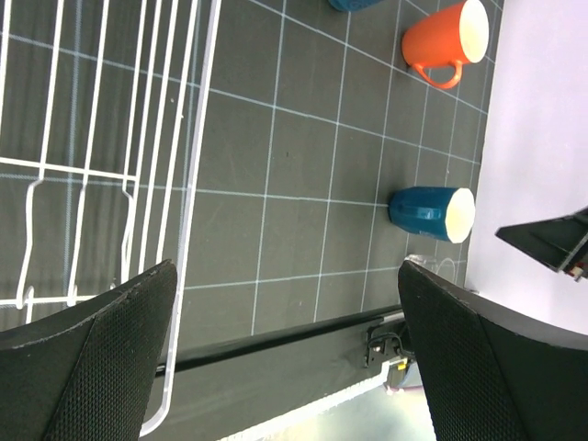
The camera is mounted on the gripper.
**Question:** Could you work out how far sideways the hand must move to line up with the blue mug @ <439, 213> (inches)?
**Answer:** Right by 8.3 inches

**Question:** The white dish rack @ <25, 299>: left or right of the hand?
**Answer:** Left

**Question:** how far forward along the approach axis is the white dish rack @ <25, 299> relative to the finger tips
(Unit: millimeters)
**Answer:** Approximately 64 millimeters

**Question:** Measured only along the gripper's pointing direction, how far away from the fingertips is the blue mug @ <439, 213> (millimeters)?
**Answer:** Approximately 253 millimeters

